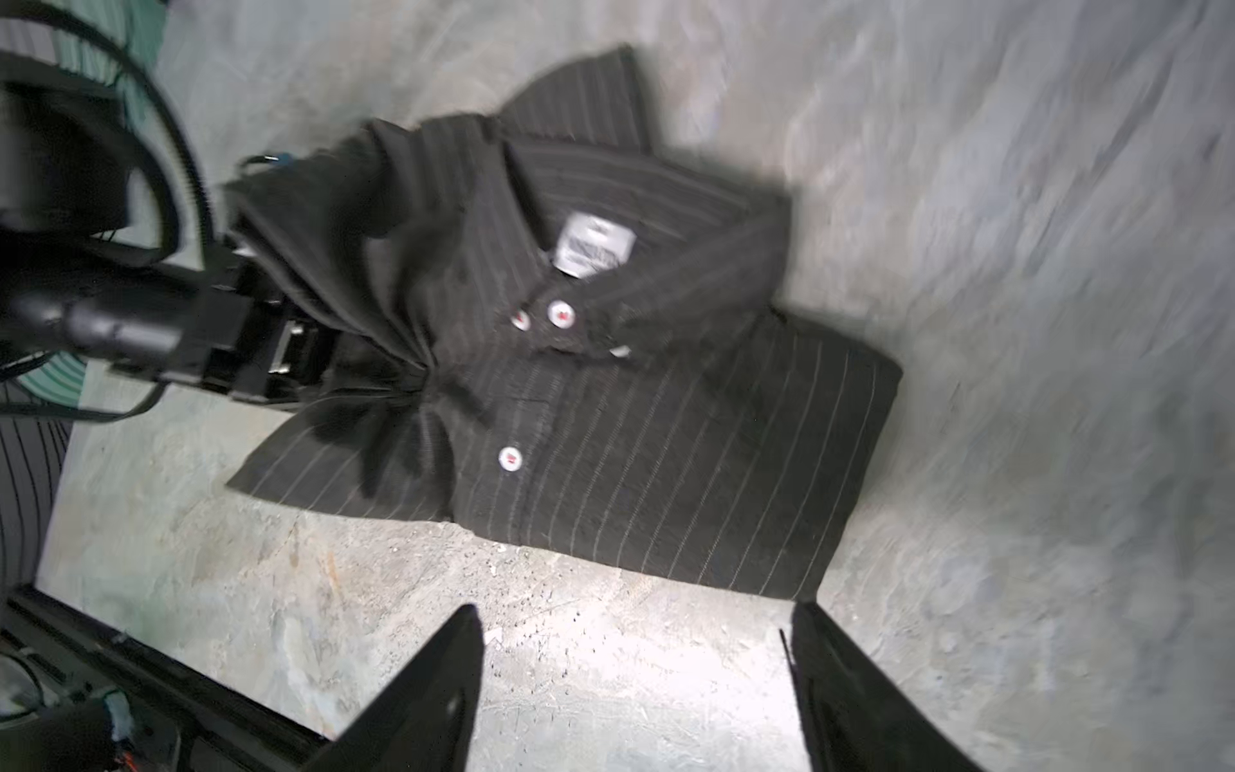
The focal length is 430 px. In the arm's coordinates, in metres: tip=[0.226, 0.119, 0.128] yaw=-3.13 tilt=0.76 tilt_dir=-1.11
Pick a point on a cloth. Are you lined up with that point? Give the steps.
Cloth: at (615, 416)
Going straight down, the gripper lands at: (713, 555)
Error right in the image ≈ -0.042 m
Error up in the image ≈ 0.055 m
Image right, in the arm's axes = (cos(yaw), sin(yaw)) = (cos(-3.13), sin(-3.13)) = (-1.000, -0.012)
Image up, in the arm's axes = (-sin(yaw), cos(yaw)) = (0.012, -1.000)
Move = error right × image right + error up × image up = -0.042 × (-1.000, -0.012) + 0.055 × (0.012, -1.000) = (0.043, -0.054) m
Target = tip + move = (0.226, 0.119) + (0.043, -0.054) = (0.269, 0.065) m
Distance to move = √(0.043² + (-0.054)²) = 0.069 m
Lined up (within 0.02 m)? 0.069 ≥ 0.02, so no
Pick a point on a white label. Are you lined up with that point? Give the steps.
White label: at (594, 242)
Going straight down, the gripper lands at: (713, 555)
Error right in the image ≈ -0.056 m
Error up in the image ≈ 0.143 m
Image right, in the arm's axes = (cos(yaw), sin(yaw)) = (cos(-3.13), sin(-3.13)) = (-1.000, -0.012)
Image up, in the arm's axes = (-sin(yaw), cos(yaw)) = (0.012, -1.000)
Move = error right × image right + error up × image up = -0.056 × (-1.000, -0.012) + 0.143 × (0.012, -1.000) = (0.058, -0.142) m
Target = tip + move = (0.226, 0.119) + (0.058, -0.142) = (0.284, -0.023) m
Distance to move = √(0.058² + (-0.142)²) = 0.153 m
Lined up (within 0.02 m)? 0.153 ≥ 0.02, so no
